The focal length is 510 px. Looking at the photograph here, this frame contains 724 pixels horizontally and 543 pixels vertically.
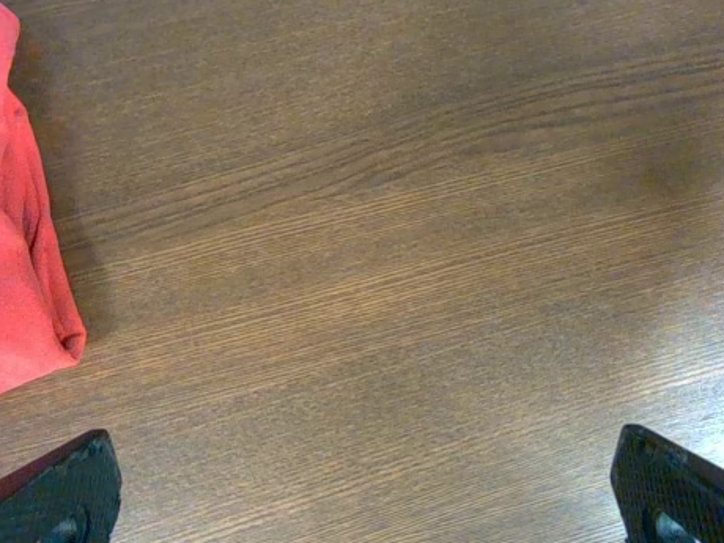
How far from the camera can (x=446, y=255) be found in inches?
12.16

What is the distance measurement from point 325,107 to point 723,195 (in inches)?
10.24

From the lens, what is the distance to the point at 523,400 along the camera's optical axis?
29.2cm

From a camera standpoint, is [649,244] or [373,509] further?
[649,244]

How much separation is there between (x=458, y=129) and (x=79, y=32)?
0.843 feet

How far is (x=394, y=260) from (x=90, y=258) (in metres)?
0.18

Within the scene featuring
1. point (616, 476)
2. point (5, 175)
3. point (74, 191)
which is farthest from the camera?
point (74, 191)

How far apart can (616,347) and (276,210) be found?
0.720ft

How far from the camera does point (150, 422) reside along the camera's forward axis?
0.938ft

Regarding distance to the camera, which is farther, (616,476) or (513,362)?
(513,362)

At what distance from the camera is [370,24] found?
0.34m

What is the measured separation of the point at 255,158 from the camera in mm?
320

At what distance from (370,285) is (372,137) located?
95 mm

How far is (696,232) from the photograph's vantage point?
0.31m

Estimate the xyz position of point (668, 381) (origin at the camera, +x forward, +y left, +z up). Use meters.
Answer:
(0.295, -0.180, -0.065)

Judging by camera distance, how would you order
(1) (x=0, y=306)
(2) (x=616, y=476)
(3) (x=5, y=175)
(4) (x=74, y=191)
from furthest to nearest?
1. (4) (x=74, y=191)
2. (3) (x=5, y=175)
3. (1) (x=0, y=306)
4. (2) (x=616, y=476)

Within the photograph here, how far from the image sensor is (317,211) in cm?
31.3

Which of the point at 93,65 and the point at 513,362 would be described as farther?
the point at 93,65

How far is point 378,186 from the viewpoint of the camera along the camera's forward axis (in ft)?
1.04

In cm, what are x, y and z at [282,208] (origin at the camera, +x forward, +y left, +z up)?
(31.3, 4.8, 3.8)

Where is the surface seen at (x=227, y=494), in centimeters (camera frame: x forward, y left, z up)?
(27.9, 7.4, -12.2)

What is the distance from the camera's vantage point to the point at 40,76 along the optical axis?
33.0 cm
